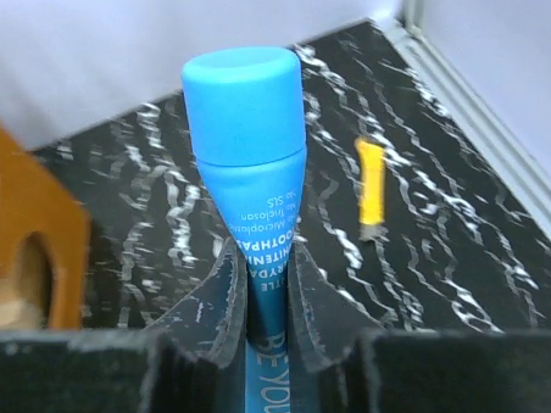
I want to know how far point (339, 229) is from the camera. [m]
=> 0.574 m
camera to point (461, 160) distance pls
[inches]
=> 23.5 in
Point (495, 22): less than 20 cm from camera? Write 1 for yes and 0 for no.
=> 0
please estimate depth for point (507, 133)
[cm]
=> 61.1 cm
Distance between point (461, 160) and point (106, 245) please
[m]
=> 0.462 m
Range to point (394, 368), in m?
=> 0.035 m
